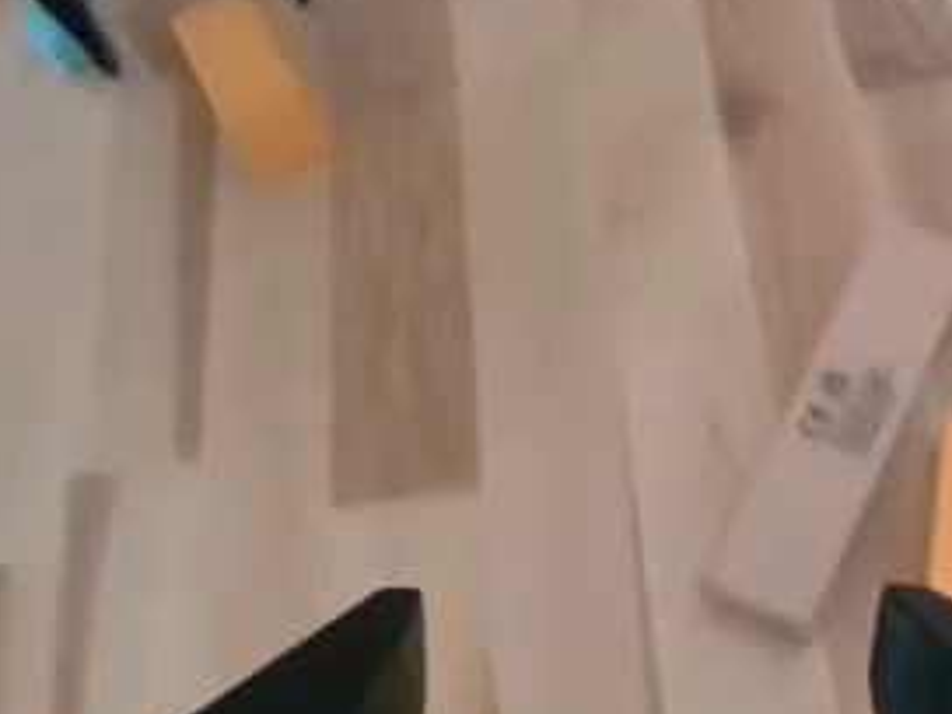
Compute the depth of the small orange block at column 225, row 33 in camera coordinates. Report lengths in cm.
38.9 cm
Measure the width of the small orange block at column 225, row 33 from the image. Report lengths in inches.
1.2 in
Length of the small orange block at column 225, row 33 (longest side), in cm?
6.5 cm
